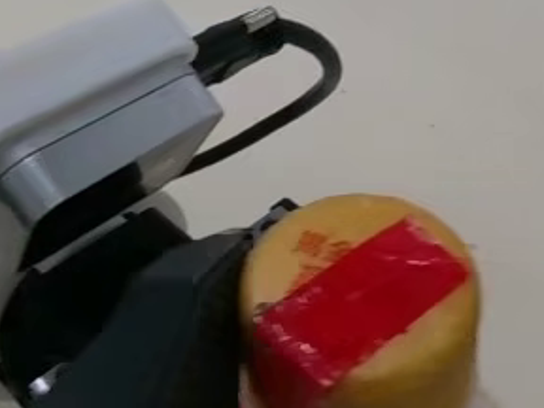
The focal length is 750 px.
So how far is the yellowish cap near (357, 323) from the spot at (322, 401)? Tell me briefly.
Around 0.9 centimeters, point to point.
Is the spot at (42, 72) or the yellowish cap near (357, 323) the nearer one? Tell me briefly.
It's the yellowish cap near (357, 323).
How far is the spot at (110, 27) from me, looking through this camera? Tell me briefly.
13.3 centimeters or so.
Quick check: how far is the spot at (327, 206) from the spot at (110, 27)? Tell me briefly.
~5.9 centimeters
